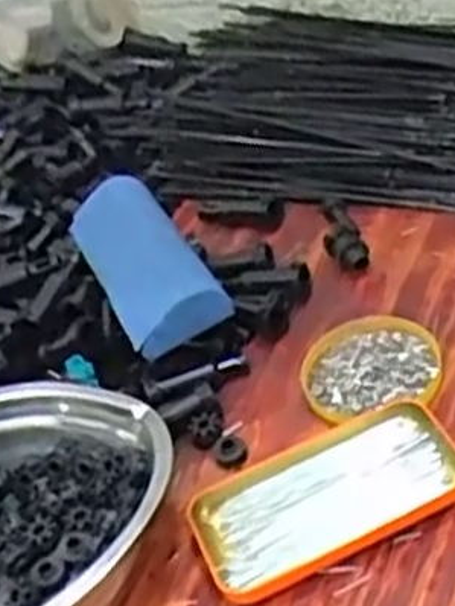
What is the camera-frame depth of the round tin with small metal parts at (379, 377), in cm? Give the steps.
Edges: (299, 369), (442, 369)
Actual size parallel to the image plane ≈ 8.6 cm
Size in the image = 442 - 299 = 143 px
Focal length ≈ 1040 px
Distance from the camera = focal length · actual size / size in the image = 1040 · 8.6 / 143 = 62.5 cm
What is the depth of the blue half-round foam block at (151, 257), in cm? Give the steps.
Edges: (102, 181), (191, 339)
Actual size parallel to the image plane ≈ 11.6 cm
Size in the image = √((191 - 102)² + (339 - 181)²) = 181 px
Distance from the camera = focal length · actual size / size in the image = 1040 · 11.6 / 181 = 66.7 cm
